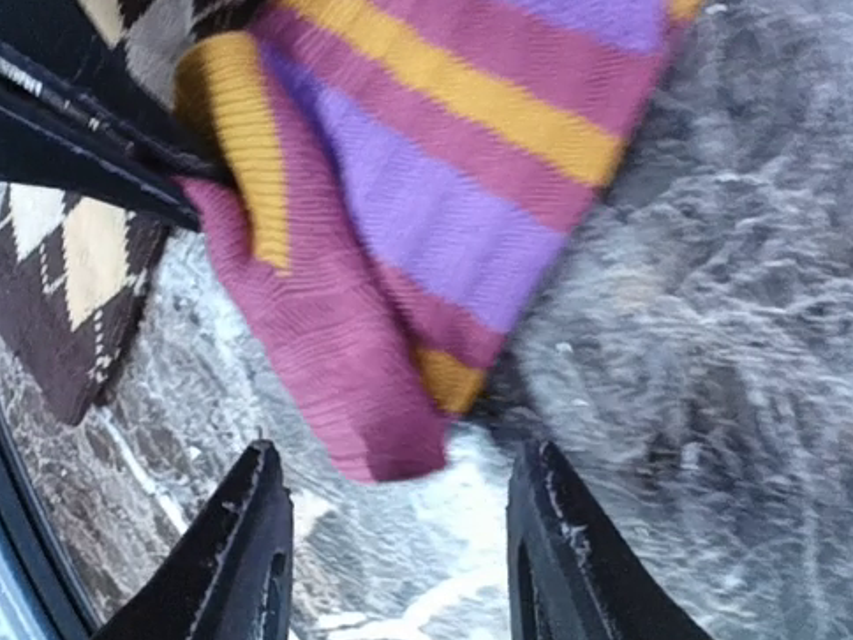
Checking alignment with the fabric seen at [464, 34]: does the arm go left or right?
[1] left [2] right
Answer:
[2]
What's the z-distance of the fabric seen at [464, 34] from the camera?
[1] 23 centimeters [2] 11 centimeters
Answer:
[2]
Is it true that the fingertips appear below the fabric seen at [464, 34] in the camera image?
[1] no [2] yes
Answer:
[2]
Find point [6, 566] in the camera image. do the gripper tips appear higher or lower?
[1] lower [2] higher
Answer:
[2]
